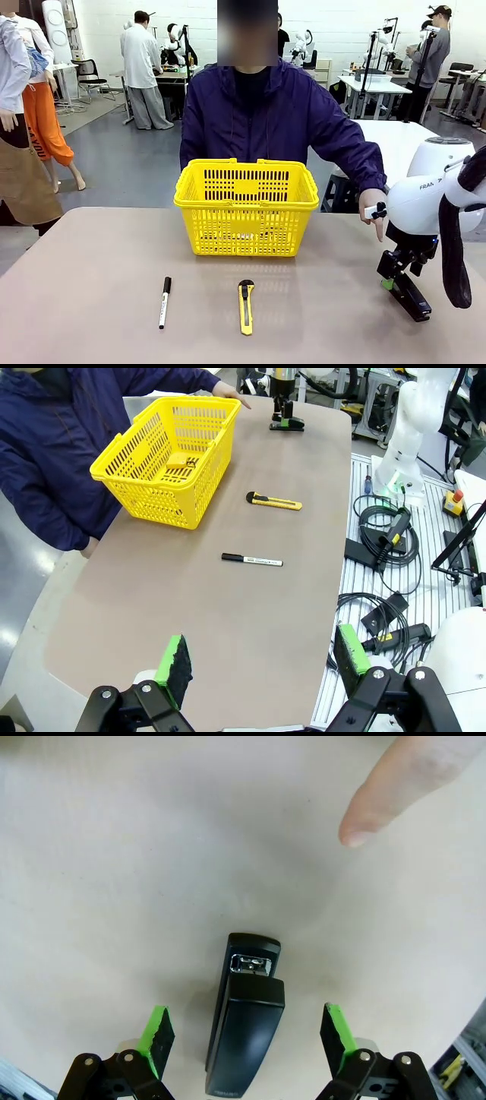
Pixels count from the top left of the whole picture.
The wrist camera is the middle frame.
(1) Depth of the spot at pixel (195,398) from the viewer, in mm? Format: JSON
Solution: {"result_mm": 651}
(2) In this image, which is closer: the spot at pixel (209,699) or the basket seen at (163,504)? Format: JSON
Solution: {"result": "spot at pixel (209,699)"}
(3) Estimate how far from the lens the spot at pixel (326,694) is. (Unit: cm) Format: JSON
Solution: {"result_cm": 61.1}
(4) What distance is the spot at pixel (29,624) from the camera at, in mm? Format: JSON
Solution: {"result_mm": 1423}
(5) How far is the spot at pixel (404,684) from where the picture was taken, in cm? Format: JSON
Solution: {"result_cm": 9.0}
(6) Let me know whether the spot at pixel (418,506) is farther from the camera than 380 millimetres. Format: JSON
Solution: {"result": true}
